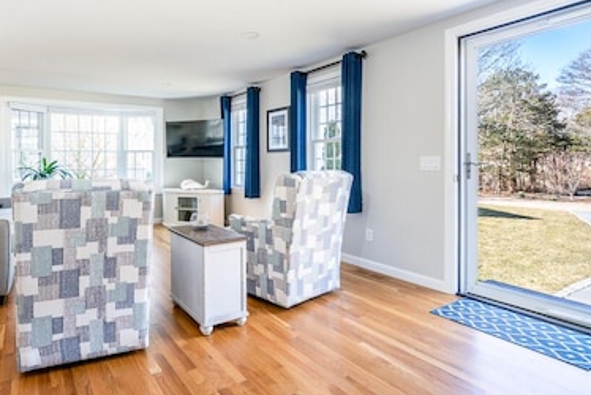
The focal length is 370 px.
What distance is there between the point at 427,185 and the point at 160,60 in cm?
308

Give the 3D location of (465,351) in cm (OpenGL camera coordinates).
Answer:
(92, -86, -244)

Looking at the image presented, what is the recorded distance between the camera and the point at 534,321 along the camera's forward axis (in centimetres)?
296

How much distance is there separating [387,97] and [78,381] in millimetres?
3384

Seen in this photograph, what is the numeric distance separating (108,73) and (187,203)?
2.45 m

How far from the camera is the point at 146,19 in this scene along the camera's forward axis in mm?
2818

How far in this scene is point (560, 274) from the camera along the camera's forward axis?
365 centimetres

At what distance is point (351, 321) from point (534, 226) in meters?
2.13

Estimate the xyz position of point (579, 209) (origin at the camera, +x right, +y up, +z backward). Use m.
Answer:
(2.19, -0.07, -3.52)

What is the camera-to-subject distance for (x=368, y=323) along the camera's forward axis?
275 centimetres

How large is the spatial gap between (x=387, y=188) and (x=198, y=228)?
1.98 metres

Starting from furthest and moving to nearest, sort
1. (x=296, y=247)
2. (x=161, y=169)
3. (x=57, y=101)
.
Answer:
(x=161, y=169) > (x=57, y=101) > (x=296, y=247)

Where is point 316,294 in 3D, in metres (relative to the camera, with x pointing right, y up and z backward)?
(0.12, -0.77, -3.15)

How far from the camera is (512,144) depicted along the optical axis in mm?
3614

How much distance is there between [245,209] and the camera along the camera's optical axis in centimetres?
583

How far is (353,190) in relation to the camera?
13.1ft

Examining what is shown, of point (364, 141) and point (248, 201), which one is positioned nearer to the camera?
point (364, 141)

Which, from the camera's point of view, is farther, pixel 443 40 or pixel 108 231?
pixel 443 40

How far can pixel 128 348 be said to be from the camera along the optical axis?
2.01m

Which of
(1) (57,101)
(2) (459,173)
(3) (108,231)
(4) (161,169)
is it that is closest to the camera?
(3) (108,231)

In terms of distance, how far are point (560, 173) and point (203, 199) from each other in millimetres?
4351

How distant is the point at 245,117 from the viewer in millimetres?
5726
